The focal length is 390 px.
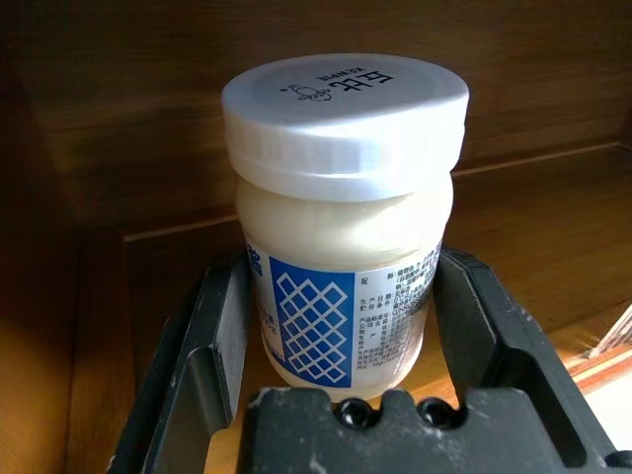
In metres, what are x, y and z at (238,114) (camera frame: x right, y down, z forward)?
(-0.014, -0.023, 0.071)

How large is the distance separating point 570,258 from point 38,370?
0.25 metres

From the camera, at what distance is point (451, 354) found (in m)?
0.09

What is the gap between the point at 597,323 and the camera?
17.2 cm

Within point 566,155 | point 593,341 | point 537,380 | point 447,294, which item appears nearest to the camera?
point 537,380

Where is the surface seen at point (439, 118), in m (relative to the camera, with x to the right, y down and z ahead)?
(0.022, -0.021, 0.069)

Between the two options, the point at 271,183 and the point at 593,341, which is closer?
the point at 271,183

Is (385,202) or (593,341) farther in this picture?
(593,341)

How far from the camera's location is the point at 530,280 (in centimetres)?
19.5

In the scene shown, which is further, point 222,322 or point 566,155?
point 566,155

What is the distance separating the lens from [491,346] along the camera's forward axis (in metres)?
0.07

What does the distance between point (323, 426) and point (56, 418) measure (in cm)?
11.3

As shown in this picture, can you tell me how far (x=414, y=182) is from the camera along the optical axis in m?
0.07

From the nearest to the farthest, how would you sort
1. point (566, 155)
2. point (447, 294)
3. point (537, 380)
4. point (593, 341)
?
1. point (537, 380)
2. point (447, 294)
3. point (593, 341)
4. point (566, 155)

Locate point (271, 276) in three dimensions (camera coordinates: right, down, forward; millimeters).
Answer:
(-10, 9, 89)

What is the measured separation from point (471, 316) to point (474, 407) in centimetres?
2.4

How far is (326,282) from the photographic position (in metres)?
0.08

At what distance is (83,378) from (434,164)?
0.462 feet

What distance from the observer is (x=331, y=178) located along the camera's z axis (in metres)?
0.07

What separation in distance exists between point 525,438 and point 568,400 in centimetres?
1.3

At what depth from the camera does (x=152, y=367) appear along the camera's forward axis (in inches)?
2.65

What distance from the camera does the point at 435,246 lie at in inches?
3.40
